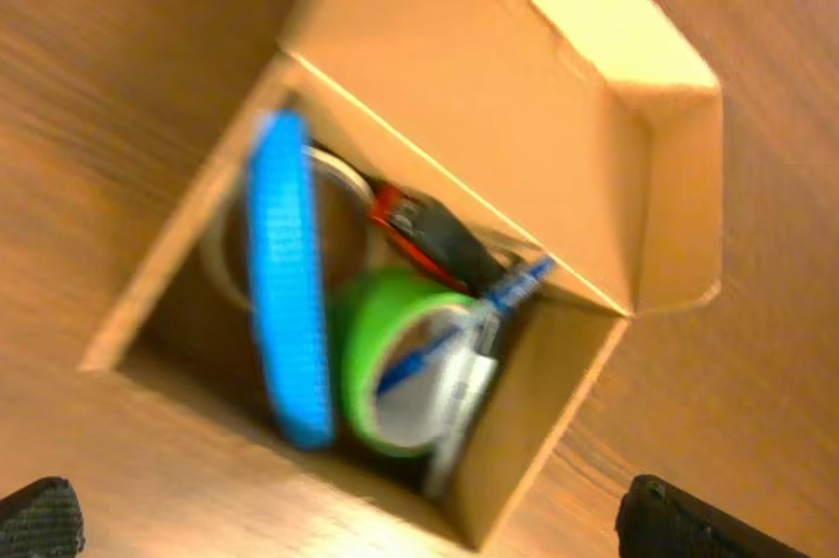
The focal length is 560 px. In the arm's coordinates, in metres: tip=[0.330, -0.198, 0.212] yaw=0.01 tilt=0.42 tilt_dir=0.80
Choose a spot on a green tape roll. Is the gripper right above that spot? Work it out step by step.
Green tape roll: pixel (392, 299)
Where the gripper would land: (234, 305)
Gap right in the picture ≈ 0.067 m
Gap up in the picture ≈ 0.009 m
Picture right, in the arm's axes = (cos(yaw), sin(yaw)) = (cos(0.01), sin(0.01)) = (1.000, 0.010)
Picture up, in the arm's axes = (-sin(yaw), cos(yaw)) = (-0.010, 1.000)
Move = gap right · picture right + gap up · picture up = 0.067 · (1.000, 0.010) + 0.009 · (-0.010, 1.000) = (0.067, 0.010) m
Target = tip + move = (0.330, -0.198) + (0.067, 0.010) = (0.397, -0.188) m
Length of the move = √(0.067² + 0.010²) = 0.068 m
Lined up (within 0.02 m)? 0.068 ≥ 0.02, so no
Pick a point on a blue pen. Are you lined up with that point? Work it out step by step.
Blue pen: pixel (520, 282)
Where the gripper would land: (234, 305)
Gap right in the picture ≈ 0.119 m
Gap up in the picture ≈ 0.020 m
Picture right, in the arm's axes = (cos(yaw), sin(yaw)) = (cos(0.01), sin(0.01)) = (1.000, 0.010)
Picture up, in the arm's axes = (-sin(yaw), cos(yaw)) = (-0.010, 1.000)
Move = gap right · picture right + gap up · picture up = 0.119 · (1.000, 0.010) + 0.020 · (-0.010, 1.000) = (0.119, 0.021) m
Target = tip + move = (0.330, -0.198) + (0.119, 0.021) = (0.449, -0.177) m
Length of the move = √(0.119² + 0.021²) = 0.121 m
Lined up (within 0.02 m)? 0.121 ≥ 0.02, so no
